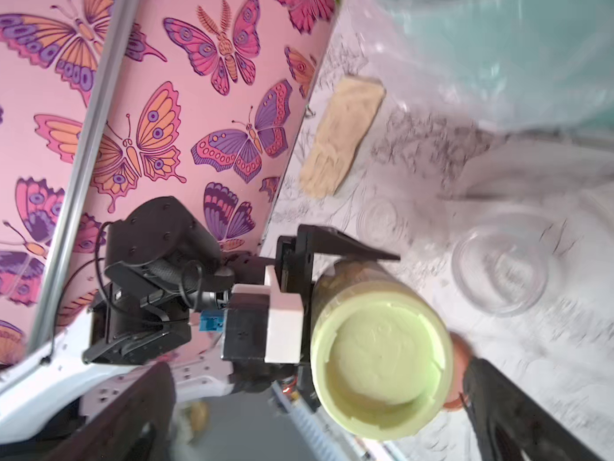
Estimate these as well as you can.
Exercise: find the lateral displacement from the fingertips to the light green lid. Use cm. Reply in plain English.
It comes to 3.2 cm to the right.
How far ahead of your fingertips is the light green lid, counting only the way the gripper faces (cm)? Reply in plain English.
Approximately 5.3 cm.
